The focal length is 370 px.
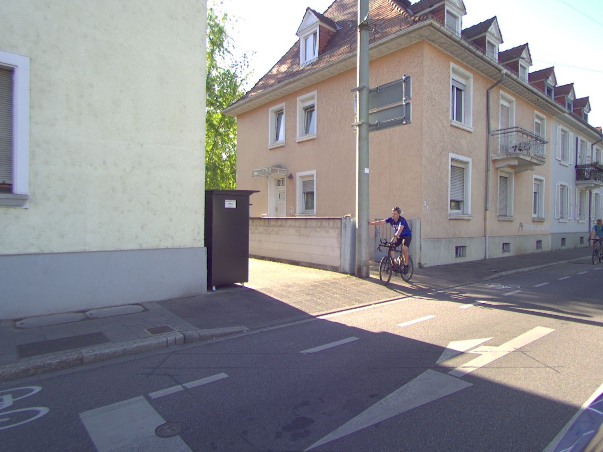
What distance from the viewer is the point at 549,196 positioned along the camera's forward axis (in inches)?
789

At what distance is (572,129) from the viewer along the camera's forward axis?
881 inches

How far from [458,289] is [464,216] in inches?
231

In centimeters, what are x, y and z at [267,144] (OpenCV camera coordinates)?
(-170, -393, 1862)

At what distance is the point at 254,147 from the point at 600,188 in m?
25.0

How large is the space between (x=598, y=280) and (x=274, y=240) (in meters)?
9.31

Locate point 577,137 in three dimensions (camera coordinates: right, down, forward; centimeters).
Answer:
(1717, -531, 2332)

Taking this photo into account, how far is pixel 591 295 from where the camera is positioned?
818 cm

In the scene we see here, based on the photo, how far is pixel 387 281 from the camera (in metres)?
9.04

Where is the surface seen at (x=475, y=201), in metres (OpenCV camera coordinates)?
(6.68, -0.90, 14.45)

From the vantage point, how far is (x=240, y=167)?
67.9 feet

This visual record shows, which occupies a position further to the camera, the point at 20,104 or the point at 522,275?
the point at 522,275

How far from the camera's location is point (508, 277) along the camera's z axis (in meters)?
10.9

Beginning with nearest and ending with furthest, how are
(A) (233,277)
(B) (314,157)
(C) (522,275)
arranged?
(A) (233,277), (C) (522,275), (B) (314,157)

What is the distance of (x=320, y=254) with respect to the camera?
10.8 m

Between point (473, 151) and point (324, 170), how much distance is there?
5742 mm

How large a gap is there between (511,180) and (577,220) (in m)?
10.0

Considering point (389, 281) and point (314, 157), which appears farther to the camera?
point (314, 157)

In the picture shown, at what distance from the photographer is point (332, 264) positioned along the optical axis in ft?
34.2

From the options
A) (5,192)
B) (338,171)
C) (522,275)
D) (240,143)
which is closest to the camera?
(5,192)

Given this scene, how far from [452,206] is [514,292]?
590 cm

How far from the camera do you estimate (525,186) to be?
58.4 ft

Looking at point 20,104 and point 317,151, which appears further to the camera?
point 317,151
